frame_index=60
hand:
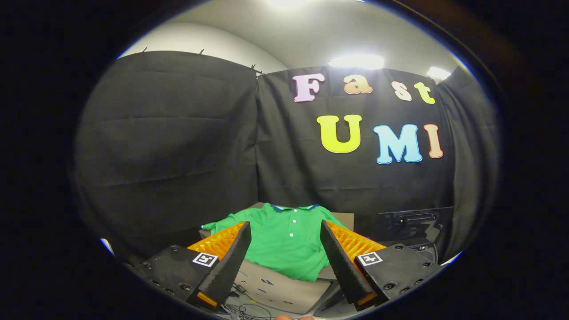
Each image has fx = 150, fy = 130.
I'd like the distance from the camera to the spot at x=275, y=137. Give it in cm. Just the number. 103.1
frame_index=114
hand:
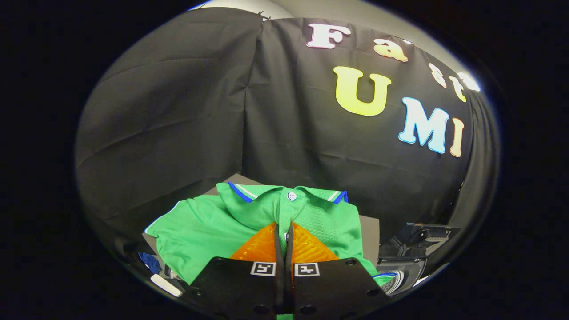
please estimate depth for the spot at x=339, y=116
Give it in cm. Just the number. 67.9
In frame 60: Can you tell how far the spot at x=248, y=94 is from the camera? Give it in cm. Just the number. 100.1
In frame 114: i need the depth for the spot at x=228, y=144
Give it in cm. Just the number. 73.6
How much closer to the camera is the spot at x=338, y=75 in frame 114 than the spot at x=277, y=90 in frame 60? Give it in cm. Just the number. 44.2
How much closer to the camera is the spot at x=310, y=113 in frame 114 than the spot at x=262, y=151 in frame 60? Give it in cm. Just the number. 33.0
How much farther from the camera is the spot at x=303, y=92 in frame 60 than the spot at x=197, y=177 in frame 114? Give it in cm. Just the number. 35.4
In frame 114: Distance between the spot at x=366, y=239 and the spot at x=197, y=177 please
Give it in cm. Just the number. 76.0
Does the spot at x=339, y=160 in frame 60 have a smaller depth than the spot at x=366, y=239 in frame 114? No.
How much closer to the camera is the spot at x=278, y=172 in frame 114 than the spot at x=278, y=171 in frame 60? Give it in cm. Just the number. 16.0
